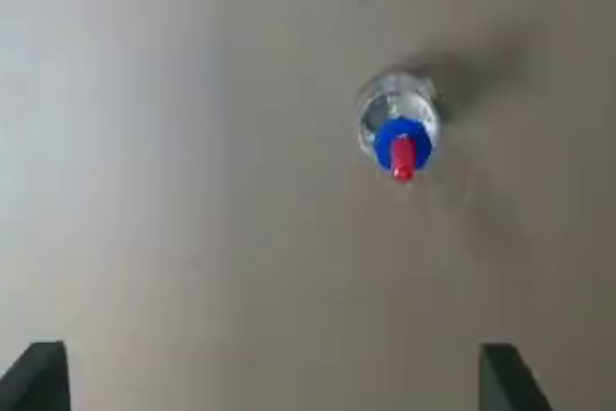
tool tip to the dropper bottle seen at (398, 128) along axis - 0.278 m
planar gripper move to the dropper bottle seen at (398, 128) - right 0.058 m, up 0.010 m
